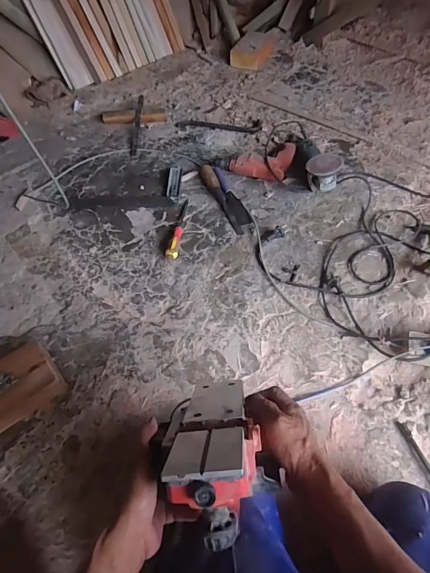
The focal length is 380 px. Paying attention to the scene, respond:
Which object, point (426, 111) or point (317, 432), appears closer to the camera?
point (317, 432)

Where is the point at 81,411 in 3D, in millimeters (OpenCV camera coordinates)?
(-272, 254, 770)

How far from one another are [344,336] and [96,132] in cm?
113.4

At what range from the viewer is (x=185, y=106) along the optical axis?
1436 mm

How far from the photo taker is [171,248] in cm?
98.8

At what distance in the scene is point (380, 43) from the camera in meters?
1.561

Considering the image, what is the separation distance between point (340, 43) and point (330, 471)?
180.0cm

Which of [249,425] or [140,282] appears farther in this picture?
[140,282]

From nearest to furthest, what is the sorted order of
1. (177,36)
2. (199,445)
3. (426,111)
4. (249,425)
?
(199,445)
(249,425)
(426,111)
(177,36)

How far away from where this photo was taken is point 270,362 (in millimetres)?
816

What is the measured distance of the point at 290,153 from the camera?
1169mm

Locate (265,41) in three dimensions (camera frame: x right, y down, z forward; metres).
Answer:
(0.213, -1.026, 1.587)

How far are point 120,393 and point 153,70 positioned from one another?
4.722 ft

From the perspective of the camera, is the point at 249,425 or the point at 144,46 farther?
the point at 144,46

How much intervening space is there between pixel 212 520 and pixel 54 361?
23.02 inches

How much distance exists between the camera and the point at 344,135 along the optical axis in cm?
127.7

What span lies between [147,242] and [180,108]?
0.677 meters

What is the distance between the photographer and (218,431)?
1.373ft

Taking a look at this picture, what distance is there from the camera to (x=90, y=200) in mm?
1162

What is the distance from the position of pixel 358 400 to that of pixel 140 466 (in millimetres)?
524

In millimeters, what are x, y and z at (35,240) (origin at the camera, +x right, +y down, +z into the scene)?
(-511, -131, 1077)

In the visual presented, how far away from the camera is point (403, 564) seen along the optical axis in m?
0.328

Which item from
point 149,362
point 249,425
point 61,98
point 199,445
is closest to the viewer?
point 199,445
